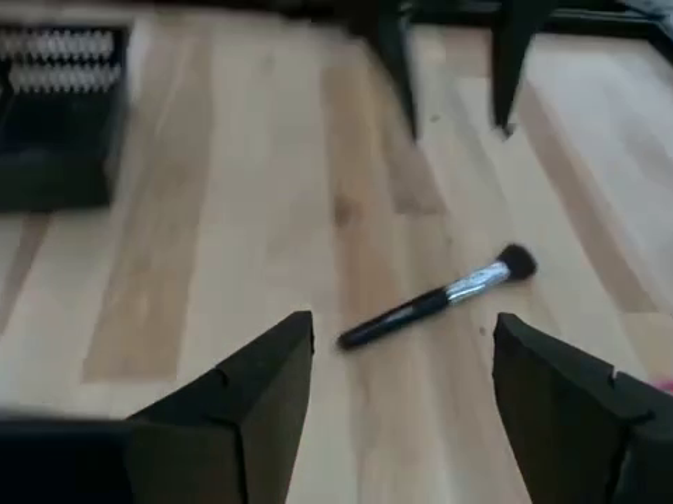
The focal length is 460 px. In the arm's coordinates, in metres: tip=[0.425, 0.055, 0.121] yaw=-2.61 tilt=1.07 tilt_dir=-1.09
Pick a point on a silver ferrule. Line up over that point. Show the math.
Silver ferrule: pixel (491, 275)
Going straight down, the gripper lands at: (351, 479)
Error right in the image ≈ 0.085 m
Error up in the image ≈ 0.118 m
Image right, in the arm's axes = (cos(yaw), sin(yaw)) = (cos(-2.61), sin(-2.61)) = (-0.862, -0.507)
Image up, in the arm's axes = (-sin(yaw), cos(yaw)) = (0.507, -0.862)
Move = error right × image right + error up × image up = 0.085 × (-0.862, -0.507) + 0.118 × (0.507, -0.862) = (-0.013, -0.145) m
Goal = tip + move = (0.425, 0.055) + (-0.013, -0.145) = (0.412, -0.090) m
Length of the move = √((-0.013)² + (-0.145)²) = 0.146 m
Lined up before the move (within 0.02 m)? 0.146 ≥ 0.02, so no
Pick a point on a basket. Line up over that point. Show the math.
Basket: pixel (17, 100)
Going straight down, the gripper lands at: (351, 479)
Error right in the image ≈ -0.263 m
Error up in the image ≈ 0.255 m
Image right, in the arm's axes = (cos(yaw), sin(yaw)) = (cos(-2.61), sin(-2.61)) = (-0.862, -0.507)
Image up, in the arm's axes = (-sin(yaw), cos(yaw)) = (0.507, -0.862)
Move = error right × image right + error up × image up = -0.263 × (-0.862, -0.507) + 0.255 × (0.507, -0.862) = (0.356, -0.086) m
Goal = tip + move = (0.425, 0.055) + (0.356, -0.086) = (0.781, -0.031) m
Length of the move = √(0.356² + (-0.086)²) = 0.366 m
Lined up before the move (within 0.02 m)? 0.366 ≥ 0.02, so no
